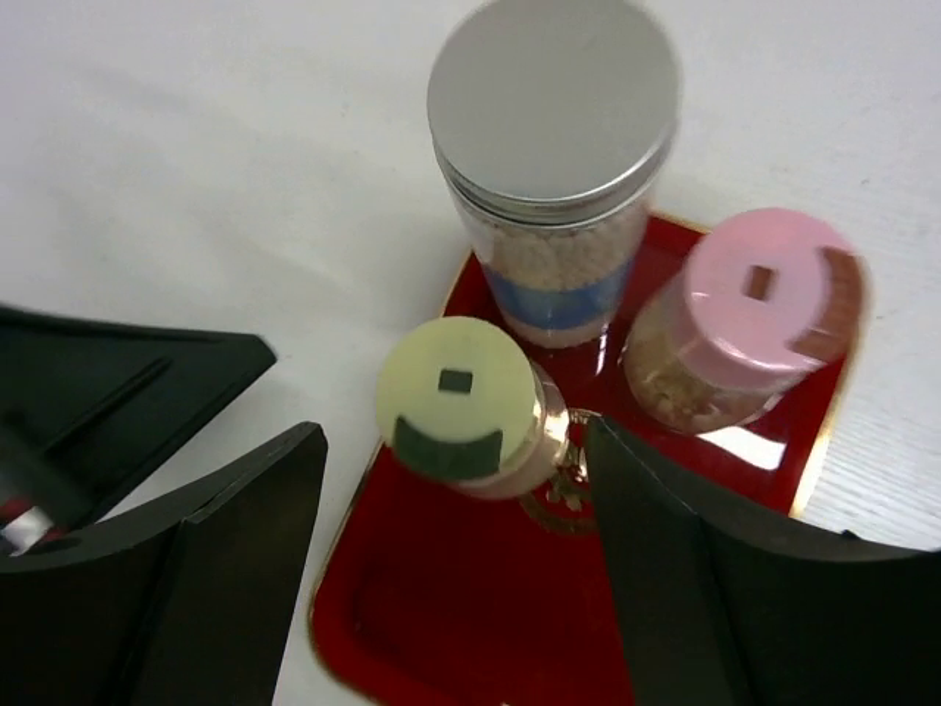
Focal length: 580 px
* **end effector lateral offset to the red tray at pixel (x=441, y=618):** 0.9 cm to the left
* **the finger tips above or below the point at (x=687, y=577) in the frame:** above
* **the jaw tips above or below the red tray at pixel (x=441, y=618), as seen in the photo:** above
